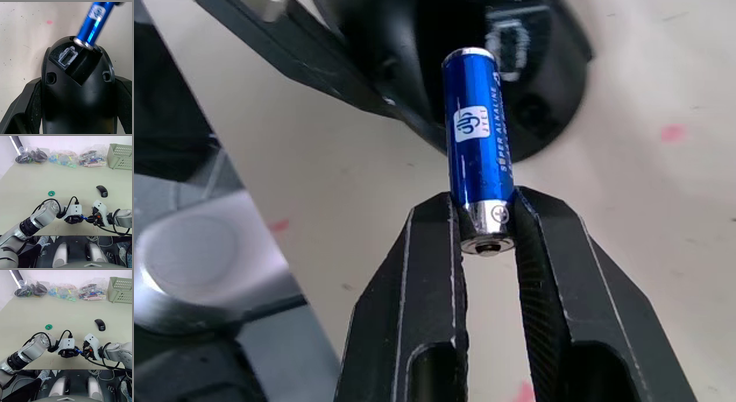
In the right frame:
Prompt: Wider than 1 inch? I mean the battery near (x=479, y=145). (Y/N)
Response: N

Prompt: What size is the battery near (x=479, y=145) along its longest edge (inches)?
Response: Somewhere around 1.9 inches.

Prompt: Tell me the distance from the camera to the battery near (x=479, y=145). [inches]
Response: 3.9 inches from the camera.

